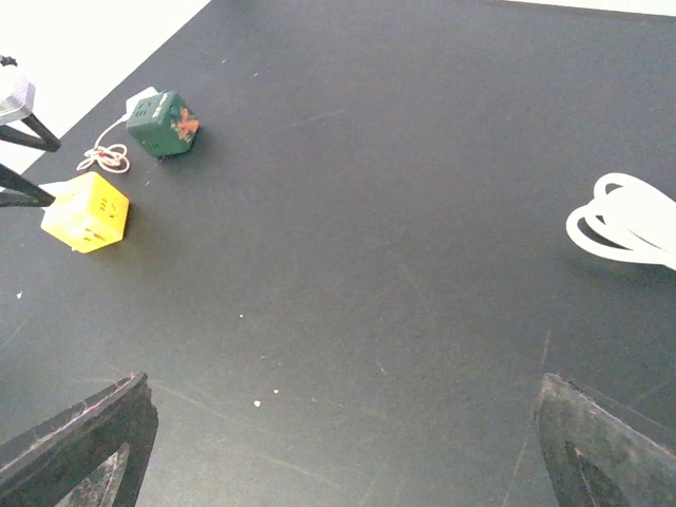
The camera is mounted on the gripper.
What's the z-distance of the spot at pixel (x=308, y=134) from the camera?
18 inches
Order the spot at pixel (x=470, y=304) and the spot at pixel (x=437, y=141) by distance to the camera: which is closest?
the spot at pixel (x=470, y=304)
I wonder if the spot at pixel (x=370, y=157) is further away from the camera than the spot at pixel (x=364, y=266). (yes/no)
yes
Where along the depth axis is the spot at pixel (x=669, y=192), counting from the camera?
11 inches
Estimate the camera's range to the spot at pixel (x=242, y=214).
17 inches
